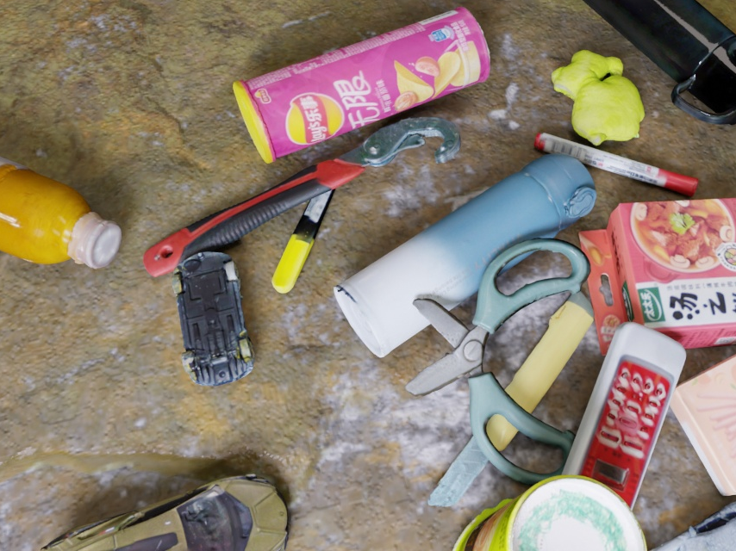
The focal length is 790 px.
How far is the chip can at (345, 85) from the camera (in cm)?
68.0
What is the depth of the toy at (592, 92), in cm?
71.6
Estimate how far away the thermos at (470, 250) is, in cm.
61.5
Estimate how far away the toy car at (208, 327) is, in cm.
59.1
